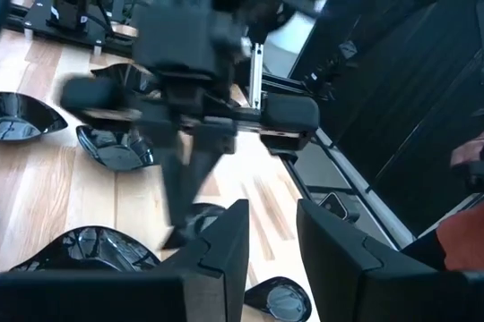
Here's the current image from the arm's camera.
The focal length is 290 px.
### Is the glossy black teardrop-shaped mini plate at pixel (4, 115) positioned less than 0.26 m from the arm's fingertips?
nope

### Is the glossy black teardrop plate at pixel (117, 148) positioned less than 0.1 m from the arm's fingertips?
nope

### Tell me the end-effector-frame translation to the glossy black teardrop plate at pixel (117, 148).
0.172 m to the left, 0.049 m down and 0.244 m forward

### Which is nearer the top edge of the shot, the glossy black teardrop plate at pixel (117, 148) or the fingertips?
the glossy black teardrop plate at pixel (117, 148)

